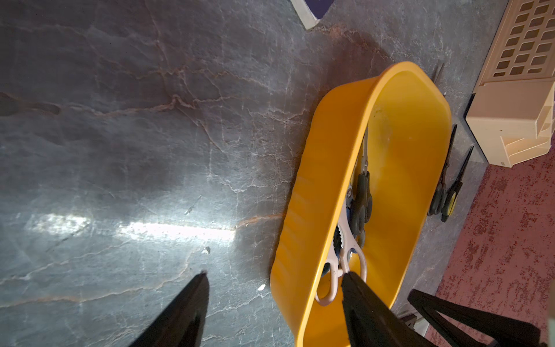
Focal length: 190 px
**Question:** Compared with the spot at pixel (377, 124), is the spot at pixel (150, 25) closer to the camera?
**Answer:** Yes

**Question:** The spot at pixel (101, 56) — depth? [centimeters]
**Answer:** 10.1

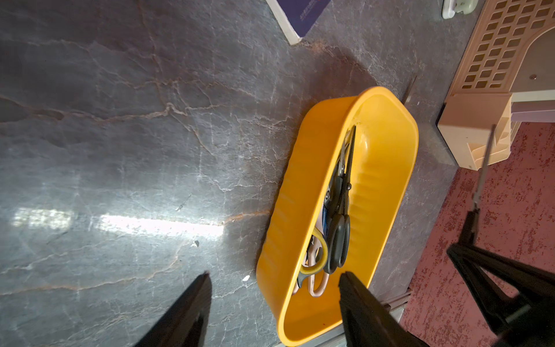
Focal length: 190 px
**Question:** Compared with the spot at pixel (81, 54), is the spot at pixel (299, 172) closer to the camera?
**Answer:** No

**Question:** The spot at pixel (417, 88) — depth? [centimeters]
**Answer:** 33.8

